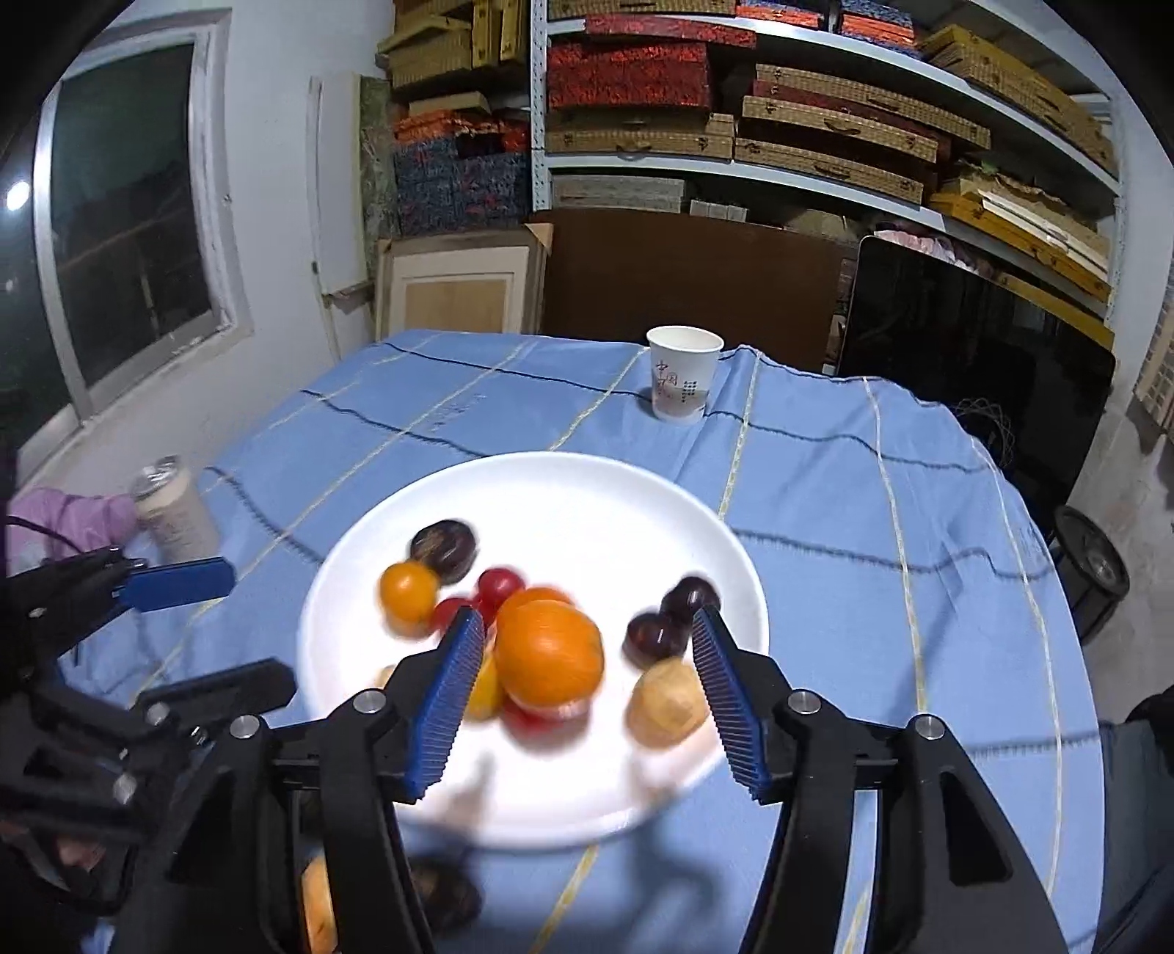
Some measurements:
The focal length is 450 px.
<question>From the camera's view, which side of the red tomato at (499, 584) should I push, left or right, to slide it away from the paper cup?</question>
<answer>right</answer>
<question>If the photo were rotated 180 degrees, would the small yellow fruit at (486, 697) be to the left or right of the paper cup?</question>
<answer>right</answer>
